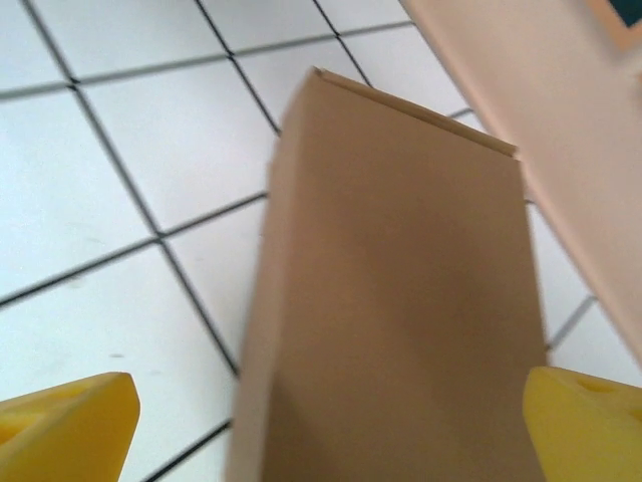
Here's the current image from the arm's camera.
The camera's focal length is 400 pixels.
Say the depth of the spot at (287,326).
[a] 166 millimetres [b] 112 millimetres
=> a
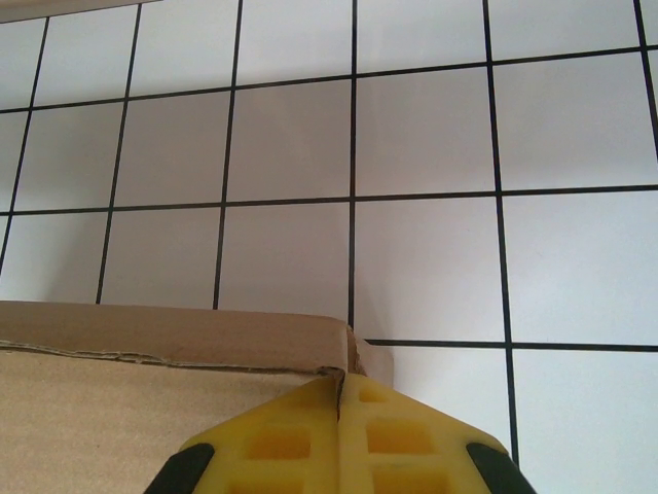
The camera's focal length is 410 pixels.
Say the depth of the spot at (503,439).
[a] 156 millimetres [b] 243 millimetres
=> b
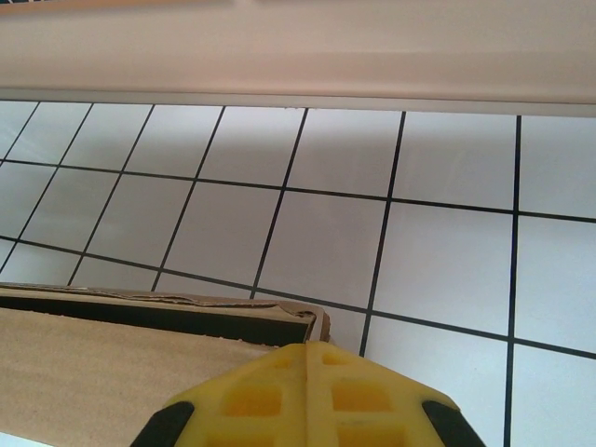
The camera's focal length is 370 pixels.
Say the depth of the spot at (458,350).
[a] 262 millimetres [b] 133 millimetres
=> a
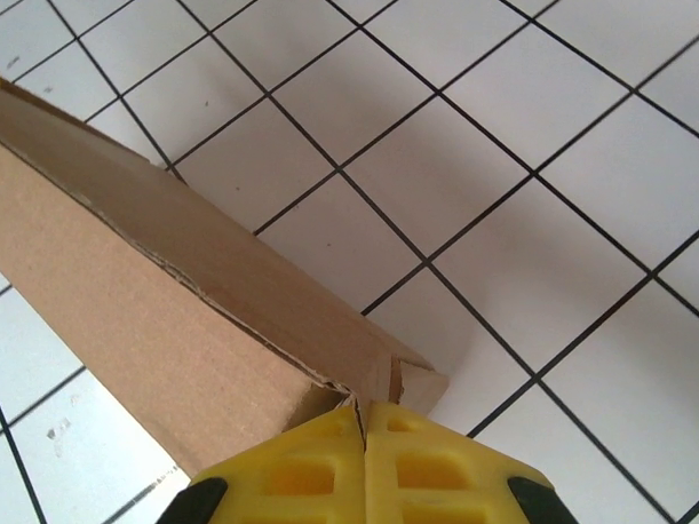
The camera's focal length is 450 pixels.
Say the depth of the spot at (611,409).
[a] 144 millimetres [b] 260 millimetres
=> b
